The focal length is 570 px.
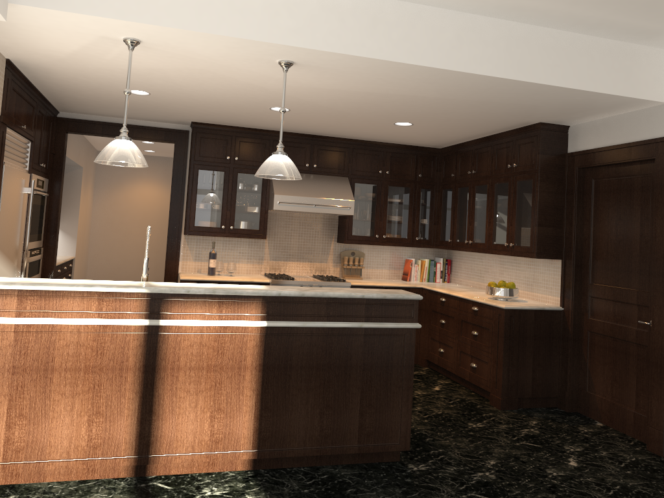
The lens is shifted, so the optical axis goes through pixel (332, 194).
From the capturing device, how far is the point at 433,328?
6.38 metres

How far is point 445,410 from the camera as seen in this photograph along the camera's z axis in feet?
16.1

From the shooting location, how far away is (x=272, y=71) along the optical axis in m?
4.09

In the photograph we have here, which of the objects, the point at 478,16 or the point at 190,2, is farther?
the point at 478,16

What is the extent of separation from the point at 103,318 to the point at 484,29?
303 cm

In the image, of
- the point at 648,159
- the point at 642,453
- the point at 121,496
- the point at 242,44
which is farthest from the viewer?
the point at 648,159

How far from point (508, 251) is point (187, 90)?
3.39 meters

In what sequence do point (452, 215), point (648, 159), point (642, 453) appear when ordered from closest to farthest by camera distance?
point (642, 453) → point (648, 159) → point (452, 215)

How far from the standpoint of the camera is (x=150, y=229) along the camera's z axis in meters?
3.76

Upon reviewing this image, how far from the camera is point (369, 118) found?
5599 mm

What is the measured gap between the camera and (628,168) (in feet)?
15.6

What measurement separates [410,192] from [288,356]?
3.89m

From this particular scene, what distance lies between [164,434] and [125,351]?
531mm

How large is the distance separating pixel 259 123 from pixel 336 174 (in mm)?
1153

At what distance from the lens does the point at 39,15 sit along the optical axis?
323cm

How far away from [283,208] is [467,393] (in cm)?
266

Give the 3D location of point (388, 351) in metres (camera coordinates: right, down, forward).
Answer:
(0.37, 1.01, 3.69)

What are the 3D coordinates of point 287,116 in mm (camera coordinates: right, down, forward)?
(-443, -784, 5715)

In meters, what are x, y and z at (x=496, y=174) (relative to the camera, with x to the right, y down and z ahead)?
(1.71, -0.21, 5.95)

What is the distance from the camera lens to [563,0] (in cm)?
357

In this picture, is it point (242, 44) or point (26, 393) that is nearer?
point (26, 393)

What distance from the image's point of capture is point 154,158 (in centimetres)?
988

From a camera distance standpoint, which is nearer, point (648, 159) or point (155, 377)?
point (155, 377)
